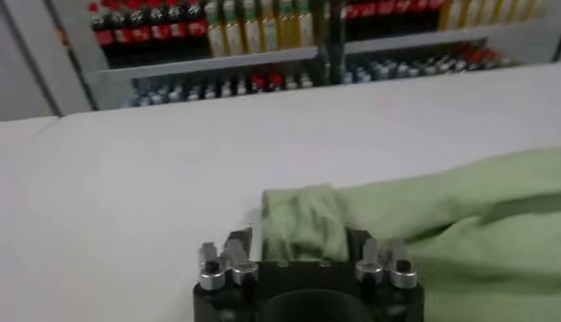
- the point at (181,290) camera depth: 0.221 m
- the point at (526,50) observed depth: 1.393 m
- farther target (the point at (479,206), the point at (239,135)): the point at (239,135)
